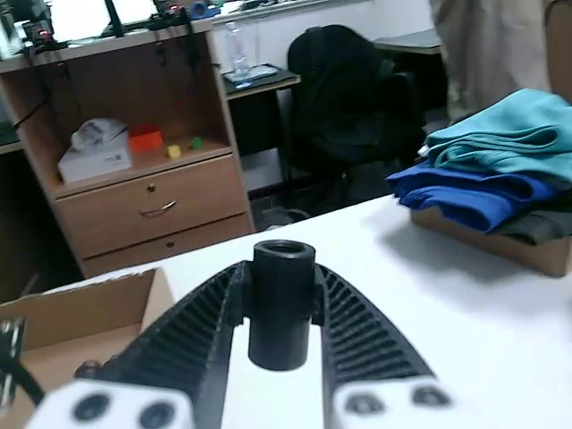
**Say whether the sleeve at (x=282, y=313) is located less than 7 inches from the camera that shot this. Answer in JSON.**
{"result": true}

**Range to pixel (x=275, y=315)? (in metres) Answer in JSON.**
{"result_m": 0.125}

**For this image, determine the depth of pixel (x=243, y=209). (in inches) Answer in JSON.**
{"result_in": 40.8}

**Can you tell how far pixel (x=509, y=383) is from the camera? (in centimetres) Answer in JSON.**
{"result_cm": 23.5}

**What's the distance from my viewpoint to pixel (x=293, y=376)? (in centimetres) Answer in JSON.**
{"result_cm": 26.9}

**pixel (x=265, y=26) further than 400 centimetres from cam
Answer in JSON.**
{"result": false}

